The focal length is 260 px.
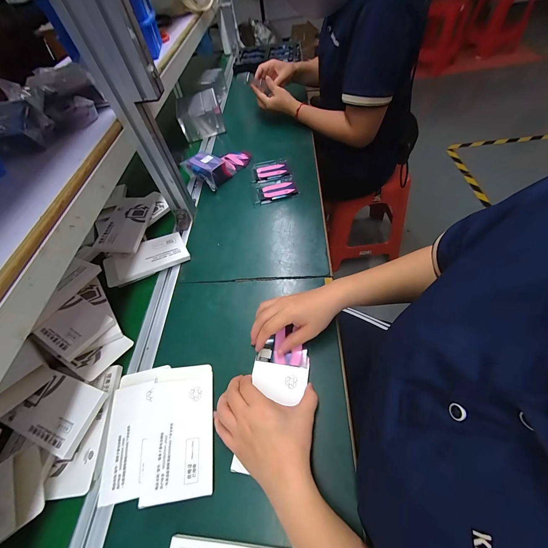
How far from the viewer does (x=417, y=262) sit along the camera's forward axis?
0.395 metres

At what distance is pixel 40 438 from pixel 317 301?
1.337 feet

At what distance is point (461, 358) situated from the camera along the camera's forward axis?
0.211 m

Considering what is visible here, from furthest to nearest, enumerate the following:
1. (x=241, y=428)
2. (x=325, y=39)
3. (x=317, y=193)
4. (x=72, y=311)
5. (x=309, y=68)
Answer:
1. (x=309, y=68)
2. (x=325, y=39)
3. (x=317, y=193)
4. (x=72, y=311)
5. (x=241, y=428)

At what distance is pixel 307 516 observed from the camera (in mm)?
254

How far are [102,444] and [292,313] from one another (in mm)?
310

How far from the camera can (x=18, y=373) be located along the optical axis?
378 mm

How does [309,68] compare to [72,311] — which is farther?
[309,68]

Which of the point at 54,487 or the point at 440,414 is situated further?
the point at 54,487

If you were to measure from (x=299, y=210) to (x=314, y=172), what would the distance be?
14.5 centimetres

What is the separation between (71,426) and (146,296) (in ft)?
0.751

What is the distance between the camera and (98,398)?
1.192ft

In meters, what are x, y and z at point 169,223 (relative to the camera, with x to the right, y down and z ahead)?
(-0.237, -0.113, 0.597)

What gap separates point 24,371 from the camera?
37.9 centimetres

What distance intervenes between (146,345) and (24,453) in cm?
18.5

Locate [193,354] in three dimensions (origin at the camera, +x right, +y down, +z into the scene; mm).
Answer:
(-129, 129, 424)

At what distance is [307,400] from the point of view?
0.338 metres

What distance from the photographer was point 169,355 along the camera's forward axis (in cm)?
42.7

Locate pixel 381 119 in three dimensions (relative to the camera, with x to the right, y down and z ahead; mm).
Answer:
(277, -397, 677)

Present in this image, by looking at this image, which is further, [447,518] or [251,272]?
[251,272]

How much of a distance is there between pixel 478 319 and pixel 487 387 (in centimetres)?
5.4

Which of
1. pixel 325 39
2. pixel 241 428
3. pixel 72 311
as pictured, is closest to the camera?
pixel 241 428

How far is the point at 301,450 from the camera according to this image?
290 mm
